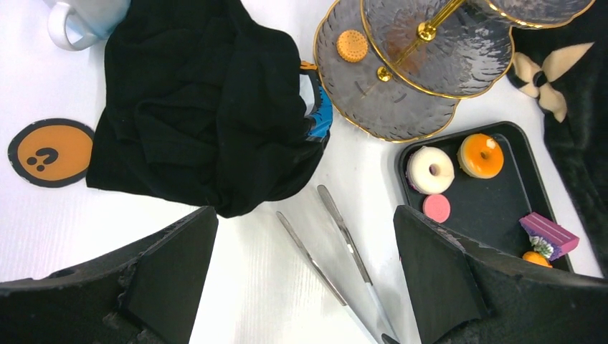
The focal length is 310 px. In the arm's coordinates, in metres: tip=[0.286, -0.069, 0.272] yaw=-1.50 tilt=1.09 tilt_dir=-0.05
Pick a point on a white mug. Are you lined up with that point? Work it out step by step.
White mug: pixel (92, 17)
Where the gripper would land if it went straight down: (260, 226)
Gap right in the image ~ -0.198 m
Gap up in the image ~ 0.230 m
Image right, in the arm's axes = (cos(yaw), sin(yaw)) = (cos(-1.50), sin(-1.50)) = (0.071, -0.997)
Image up, in the arm's axes = (-sin(yaw), cos(yaw)) = (0.997, 0.071)
Move = gap right * image right + gap up * image up = -0.198 * (0.071, -0.997) + 0.230 * (0.997, 0.071) = (0.215, 0.214) m
Target = tip + move = (0.286, -0.069) + (0.215, 0.214) = (0.501, 0.145) m
Distance to move = sqrt(0.215**2 + 0.214**2) = 0.303 m
Lined up (within 0.02 m)? 0.303 >= 0.02, so no
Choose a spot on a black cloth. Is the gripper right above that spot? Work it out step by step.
Black cloth: pixel (201, 143)
Where the gripper would land if it went straight down: (260, 226)
Gap right in the image ~ -0.073 m
Gap up in the image ~ 0.091 m
Image right, in the arm's axes = (cos(yaw), sin(yaw)) = (cos(-1.50), sin(-1.50)) = (0.071, -0.997)
Image up, in the arm's axes = (-sin(yaw), cos(yaw)) = (0.997, 0.071)
Move = gap right * image right + gap up * image up = -0.073 * (0.071, -0.997) + 0.091 * (0.997, 0.071) = (0.086, 0.079) m
Target = tip + move = (0.286, -0.069) + (0.086, 0.079) = (0.372, 0.010) m
Distance to move = sqrt(0.086**2 + 0.079**2) = 0.117 m
Lined up (within 0.02 m)? 0.117 >= 0.02, so no
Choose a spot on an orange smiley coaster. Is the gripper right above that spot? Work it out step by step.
Orange smiley coaster: pixel (51, 146)
Where the gripper would land if it went straight down: (260, 226)
Gap right in the image ~ -0.245 m
Gap up in the image ~ 0.093 m
Image right, in the arm's axes = (cos(yaw), sin(yaw)) = (cos(-1.50), sin(-1.50)) = (0.071, -0.997)
Image up, in the arm's axes = (-sin(yaw), cos(yaw)) = (0.997, 0.071)
Move = gap right * image right + gap up * image up = -0.245 * (0.071, -0.997) + 0.093 * (0.997, 0.071) = (0.075, 0.251) m
Target = tip + move = (0.286, -0.069) + (0.075, 0.251) = (0.361, 0.182) m
Distance to move = sqrt(0.075**2 + 0.251**2) = 0.262 m
Lined up (within 0.02 m)? 0.262 >= 0.02, so no
